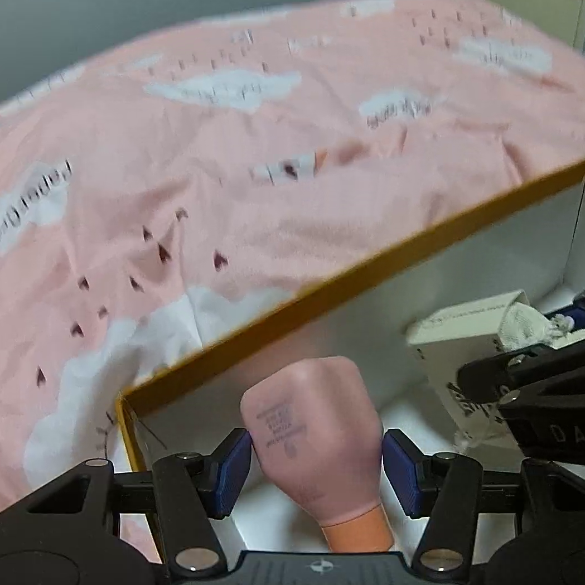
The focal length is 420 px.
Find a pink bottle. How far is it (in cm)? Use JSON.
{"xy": [315, 441], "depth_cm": 13.7}
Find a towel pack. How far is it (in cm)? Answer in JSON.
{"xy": [475, 351], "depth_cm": 16.8}
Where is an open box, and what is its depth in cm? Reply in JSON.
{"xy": [375, 261], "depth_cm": 17.8}
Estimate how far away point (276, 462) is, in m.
0.14
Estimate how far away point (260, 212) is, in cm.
29.0
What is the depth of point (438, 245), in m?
0.19
